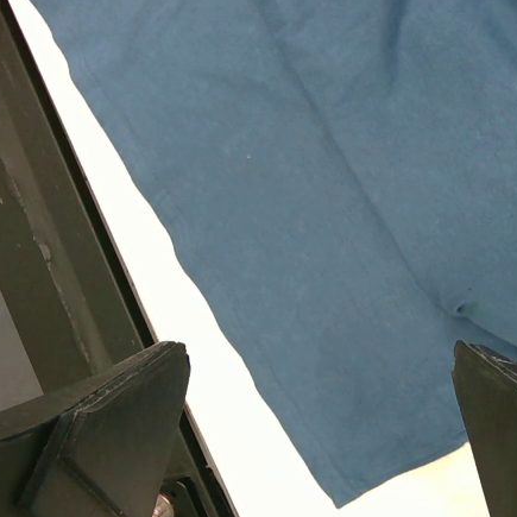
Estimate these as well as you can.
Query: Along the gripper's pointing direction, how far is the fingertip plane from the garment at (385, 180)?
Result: 137 mm
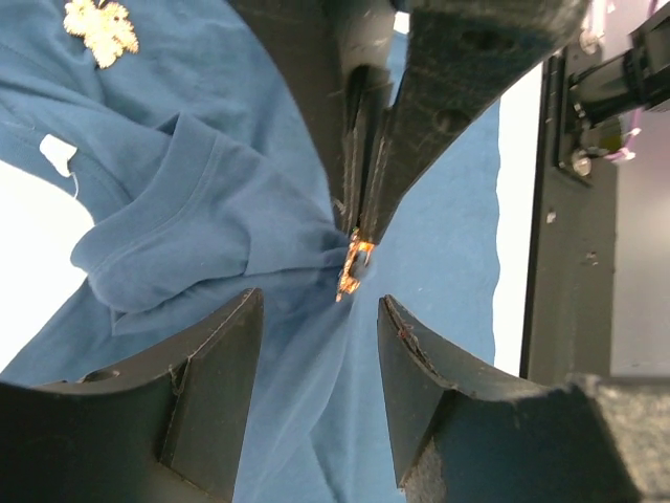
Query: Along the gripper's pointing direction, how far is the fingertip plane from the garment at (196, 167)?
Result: 109 mm
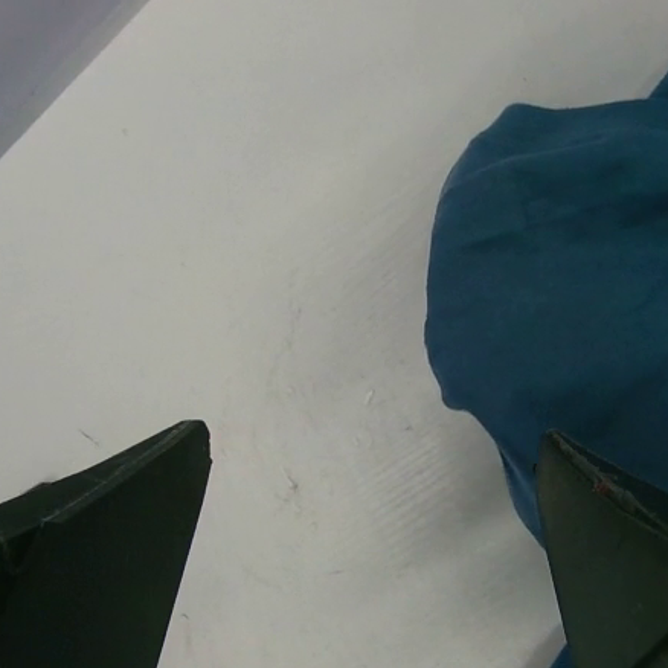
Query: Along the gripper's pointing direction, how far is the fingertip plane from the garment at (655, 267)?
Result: 84 mm
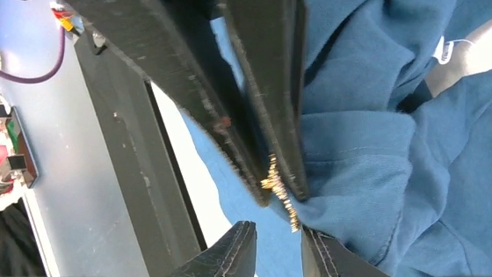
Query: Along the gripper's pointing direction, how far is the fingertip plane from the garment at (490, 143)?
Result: 69 mm
